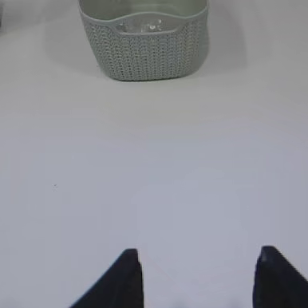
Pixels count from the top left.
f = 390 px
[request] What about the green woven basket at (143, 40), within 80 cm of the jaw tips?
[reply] yes
